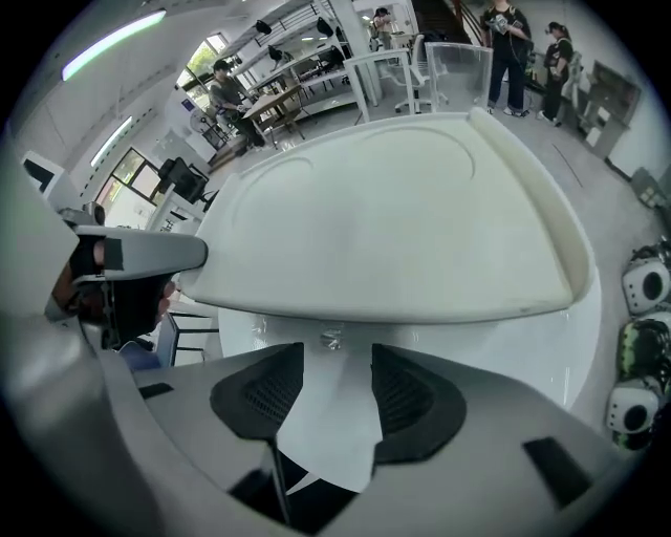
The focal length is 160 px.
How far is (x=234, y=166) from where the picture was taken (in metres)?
2.562

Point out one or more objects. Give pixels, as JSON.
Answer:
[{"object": "small knob", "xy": [330, 339]}]

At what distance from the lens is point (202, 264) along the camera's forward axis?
113mm

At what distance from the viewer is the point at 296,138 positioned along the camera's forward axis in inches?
75.25

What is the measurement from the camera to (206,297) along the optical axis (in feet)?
0.324
